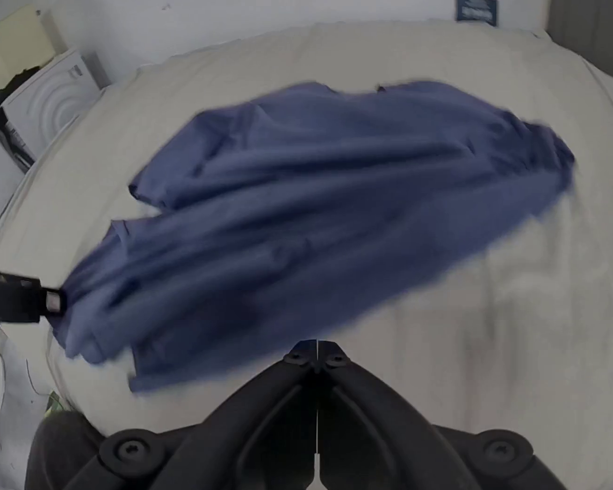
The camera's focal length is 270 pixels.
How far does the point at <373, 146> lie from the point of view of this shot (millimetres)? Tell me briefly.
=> Measured from the camera, the point at <373, 146> is 231 mm away.
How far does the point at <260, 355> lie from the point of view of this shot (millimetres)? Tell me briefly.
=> Measured from the camera, the point at <260, 355> is 177 mm away.
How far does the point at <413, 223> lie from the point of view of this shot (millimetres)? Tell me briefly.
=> Measured from the camera, the point at <413, 223> is 192 mm away.
